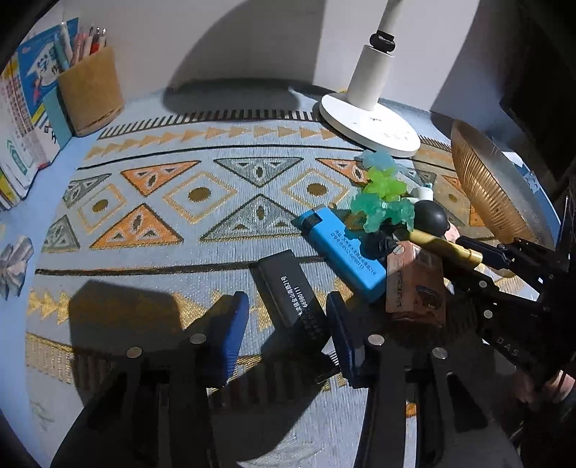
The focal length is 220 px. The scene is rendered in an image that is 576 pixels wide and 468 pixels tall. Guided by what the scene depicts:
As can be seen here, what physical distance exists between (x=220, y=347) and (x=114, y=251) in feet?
0.405

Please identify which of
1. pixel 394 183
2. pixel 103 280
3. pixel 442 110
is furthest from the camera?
pixel 442 110

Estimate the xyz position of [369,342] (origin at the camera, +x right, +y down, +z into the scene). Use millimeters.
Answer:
(32, 39, 73)

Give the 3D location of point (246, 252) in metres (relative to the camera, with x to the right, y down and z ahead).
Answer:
(-0.026, 0.008, 0.147)

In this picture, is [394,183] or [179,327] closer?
[179,327]

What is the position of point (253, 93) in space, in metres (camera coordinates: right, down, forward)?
(-0.048, -0.219, 0.276)

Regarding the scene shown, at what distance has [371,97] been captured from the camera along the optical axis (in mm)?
255

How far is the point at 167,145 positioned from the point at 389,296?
0.244 m

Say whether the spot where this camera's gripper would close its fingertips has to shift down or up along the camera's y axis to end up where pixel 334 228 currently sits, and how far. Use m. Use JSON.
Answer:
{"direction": "up", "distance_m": 0.043}

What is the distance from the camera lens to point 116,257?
0.127 metres

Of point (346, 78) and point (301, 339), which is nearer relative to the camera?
point (301, 339)

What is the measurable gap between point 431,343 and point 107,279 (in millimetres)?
243

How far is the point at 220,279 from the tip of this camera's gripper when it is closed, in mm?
42

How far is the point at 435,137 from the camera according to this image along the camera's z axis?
1.077ft

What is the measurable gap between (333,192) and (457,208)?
0.180 metres

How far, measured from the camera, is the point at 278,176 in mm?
190

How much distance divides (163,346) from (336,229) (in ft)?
0.446

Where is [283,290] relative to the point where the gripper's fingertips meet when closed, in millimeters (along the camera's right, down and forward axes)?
(-1, -6, -7)

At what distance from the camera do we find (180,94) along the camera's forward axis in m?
0.259

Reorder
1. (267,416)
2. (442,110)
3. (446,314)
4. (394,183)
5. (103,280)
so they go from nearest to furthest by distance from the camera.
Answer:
(267,416) < (103,280) < (446,314) < (394,183) < (442,110)

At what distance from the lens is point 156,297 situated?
120mm

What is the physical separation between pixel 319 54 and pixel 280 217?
0.296 metres

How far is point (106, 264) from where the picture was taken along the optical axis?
4.83 inches

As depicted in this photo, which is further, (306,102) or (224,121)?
(306,102)

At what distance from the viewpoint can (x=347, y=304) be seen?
138 mm

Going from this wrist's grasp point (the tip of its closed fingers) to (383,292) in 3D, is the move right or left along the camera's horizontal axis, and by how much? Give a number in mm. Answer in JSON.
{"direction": "right", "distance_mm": 66}

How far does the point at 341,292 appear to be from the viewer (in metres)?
0.141
